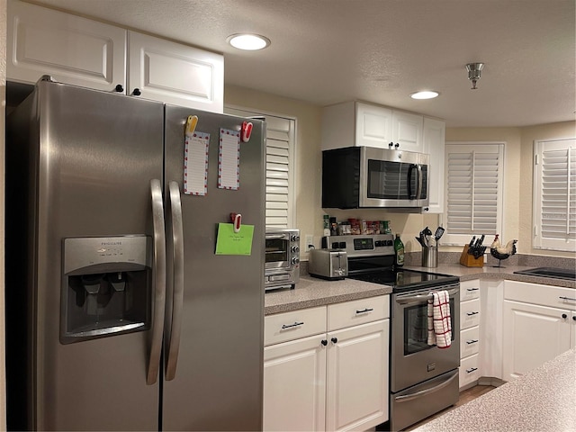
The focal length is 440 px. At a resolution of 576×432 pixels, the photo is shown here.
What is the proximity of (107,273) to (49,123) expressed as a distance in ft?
1.73

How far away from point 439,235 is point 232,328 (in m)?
2.52

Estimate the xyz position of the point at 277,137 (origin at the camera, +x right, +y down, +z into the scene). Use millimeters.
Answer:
(-72, -545, 3051)

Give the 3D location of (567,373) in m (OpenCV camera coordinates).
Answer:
(0.80, 0.45, 1.26)

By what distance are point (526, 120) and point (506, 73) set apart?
59.3 inches

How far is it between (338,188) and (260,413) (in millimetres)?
1714

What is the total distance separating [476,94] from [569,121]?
144cm

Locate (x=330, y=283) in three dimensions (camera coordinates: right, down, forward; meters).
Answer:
(0.28, 0.43, 2.86)

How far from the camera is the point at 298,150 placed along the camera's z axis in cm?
320

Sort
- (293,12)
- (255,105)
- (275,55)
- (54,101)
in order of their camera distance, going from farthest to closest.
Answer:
(255,105)
(275,55)
(293,12)
(54,101)

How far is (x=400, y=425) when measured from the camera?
280cm

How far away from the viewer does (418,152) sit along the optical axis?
137 inches

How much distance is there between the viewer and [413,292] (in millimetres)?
2855

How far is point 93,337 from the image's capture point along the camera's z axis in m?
1.49

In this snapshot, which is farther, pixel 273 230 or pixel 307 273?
pixel 307 273

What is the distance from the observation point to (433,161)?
3674 millimetres

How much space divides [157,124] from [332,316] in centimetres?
142

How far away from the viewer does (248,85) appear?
280 centimetres

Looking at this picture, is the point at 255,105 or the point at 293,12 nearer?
the point at 293,12

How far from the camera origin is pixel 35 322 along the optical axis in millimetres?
1407

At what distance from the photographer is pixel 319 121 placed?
331 centimetres

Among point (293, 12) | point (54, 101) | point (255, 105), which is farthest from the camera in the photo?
point (255, 105)

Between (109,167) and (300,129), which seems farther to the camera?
(300,129)
